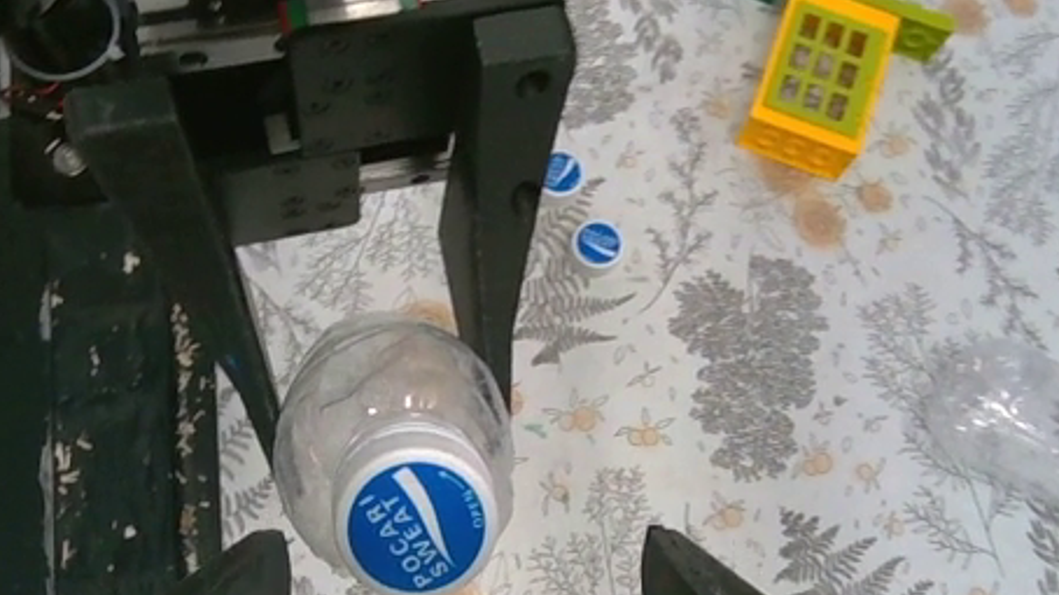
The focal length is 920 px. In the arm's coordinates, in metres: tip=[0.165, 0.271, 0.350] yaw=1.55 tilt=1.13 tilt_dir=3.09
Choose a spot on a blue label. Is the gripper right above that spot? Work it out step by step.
Blue label: pixel (418, 523)
Going straight down, the gripper lands at: (461, 558)
Offset right in the picture ≈ -0.008 m
Offset up in the picture ≈ 0.006 m
Picture right, in the arm's axes = (cos(yaw), sin(yaw)) = (cos(1.55), sin(1.55)) = (0.021, 1.000)
Picture up, in the arm's axes = (-sin(yaw), cos(yaw)) = (-1.000, 0.021)
Move = offset right × picture right + offset up × picture up = -0.008 × (0.021, 1.000) + 0.006 × (-1.000, 0.021) = (-0.006, -0.008) m
Goal = tip + move = (0.165, 0.271) + (-0.006, -0.008) = (0.159, 0.263) m
Length of the move = √((-0.006)² + (-0.008)²) = 0.010 m
Lined up (within 0.02 m)? 0.010 < 0.02, so yes
